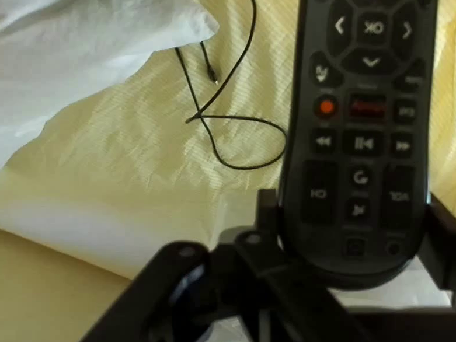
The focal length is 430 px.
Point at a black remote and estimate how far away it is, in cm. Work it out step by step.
Position in the image: (361, 123)
Endpoints: (291, 112), (428, 120)
Apparent size = sqrt((428 - 291)**2 + (120 - 112)**2) = 137 px
Real size ~ 4.4 cm
Distance from the camera = focal length * real size / apparent size = 430 * 4.4 / 137 = 13.8 cm
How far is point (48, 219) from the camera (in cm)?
100.4
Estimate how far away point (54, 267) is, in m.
1.15
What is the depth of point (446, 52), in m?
0.64
